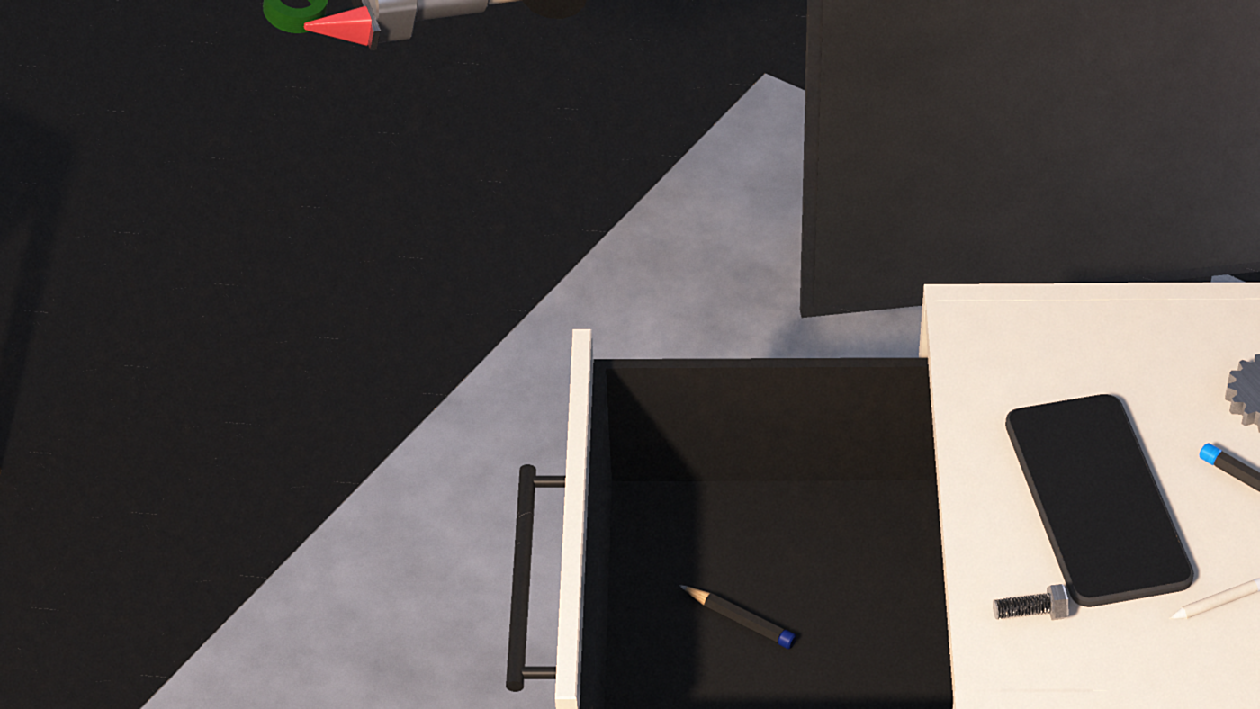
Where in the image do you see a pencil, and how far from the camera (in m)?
(743, 617), 1.689 m

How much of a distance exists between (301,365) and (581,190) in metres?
0.41

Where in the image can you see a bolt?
[1034,605]

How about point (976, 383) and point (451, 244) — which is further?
point (451, 244)

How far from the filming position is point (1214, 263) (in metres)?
1.97

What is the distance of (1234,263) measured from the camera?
77.58 inches

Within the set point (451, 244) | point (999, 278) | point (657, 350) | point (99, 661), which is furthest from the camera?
point (451, 244)

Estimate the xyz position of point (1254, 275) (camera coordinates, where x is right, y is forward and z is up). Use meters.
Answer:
(0.706, 3.003, 0.089)

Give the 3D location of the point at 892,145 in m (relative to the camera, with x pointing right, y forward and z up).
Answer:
(0.182, 1.843, 0.145)

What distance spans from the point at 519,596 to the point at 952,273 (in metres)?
0.49

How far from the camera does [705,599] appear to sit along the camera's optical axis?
170.1 centimetres

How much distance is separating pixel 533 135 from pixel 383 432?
492 millimetres

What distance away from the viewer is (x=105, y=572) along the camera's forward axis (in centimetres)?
276.4

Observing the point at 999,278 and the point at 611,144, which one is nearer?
the point at 999,278

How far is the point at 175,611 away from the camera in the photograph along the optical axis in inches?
107.38

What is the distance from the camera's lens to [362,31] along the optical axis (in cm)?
216.6

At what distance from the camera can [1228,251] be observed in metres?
1.96

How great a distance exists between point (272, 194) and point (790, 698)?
63.91 inches

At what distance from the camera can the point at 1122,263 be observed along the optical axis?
1957 millimetres
